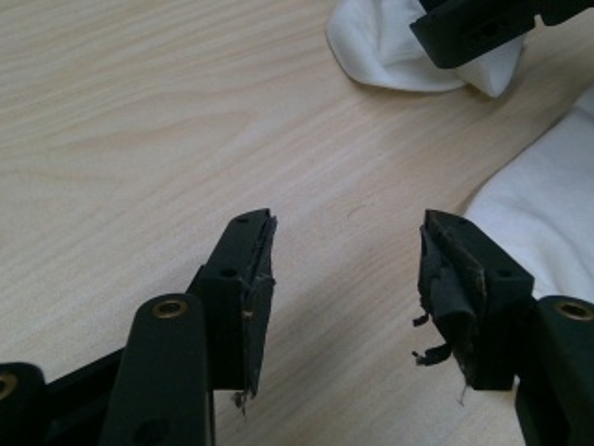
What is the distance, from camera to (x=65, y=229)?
134mm

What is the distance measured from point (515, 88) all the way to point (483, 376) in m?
0.169

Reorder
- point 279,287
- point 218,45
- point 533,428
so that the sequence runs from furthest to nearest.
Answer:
1. point 218,45
2. point 279,287
3. point 533,428

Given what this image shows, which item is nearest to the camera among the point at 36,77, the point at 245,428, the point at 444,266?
the point at 444,266

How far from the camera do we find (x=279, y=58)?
18.4 cm

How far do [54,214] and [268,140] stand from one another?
7.9 centimetres

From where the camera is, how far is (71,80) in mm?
165

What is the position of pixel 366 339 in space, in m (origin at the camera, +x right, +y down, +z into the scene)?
(0.022, 0.036, 0.126)

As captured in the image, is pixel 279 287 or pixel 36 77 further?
pixel 36 77

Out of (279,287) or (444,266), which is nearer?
(444,266)

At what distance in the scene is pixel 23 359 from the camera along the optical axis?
0.114 meters

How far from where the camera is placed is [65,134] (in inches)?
5.99

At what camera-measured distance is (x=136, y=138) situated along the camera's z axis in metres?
0.154

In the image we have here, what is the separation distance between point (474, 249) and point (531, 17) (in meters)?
0.110

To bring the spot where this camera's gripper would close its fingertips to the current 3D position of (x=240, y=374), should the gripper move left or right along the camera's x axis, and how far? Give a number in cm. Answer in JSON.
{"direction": "left", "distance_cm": 2.4}

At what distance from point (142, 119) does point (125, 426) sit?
13.6cm

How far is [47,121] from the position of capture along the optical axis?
154 millimetres

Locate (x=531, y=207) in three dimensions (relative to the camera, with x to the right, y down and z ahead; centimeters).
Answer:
(9.1, -0.6, 15.2)

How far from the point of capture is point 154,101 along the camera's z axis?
0.164 meters

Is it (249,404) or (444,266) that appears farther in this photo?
(249,404)

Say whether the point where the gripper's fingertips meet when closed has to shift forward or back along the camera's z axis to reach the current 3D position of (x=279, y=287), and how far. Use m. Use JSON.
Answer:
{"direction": "forward", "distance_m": 0.018}

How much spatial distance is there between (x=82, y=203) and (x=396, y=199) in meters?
0.111

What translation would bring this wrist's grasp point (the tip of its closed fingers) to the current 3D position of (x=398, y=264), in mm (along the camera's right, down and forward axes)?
(21, 7, 26)

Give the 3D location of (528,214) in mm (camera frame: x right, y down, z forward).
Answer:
(88, -3, 149)

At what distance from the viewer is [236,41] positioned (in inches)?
7.35

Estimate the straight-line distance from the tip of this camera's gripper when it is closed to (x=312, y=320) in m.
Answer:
0.029
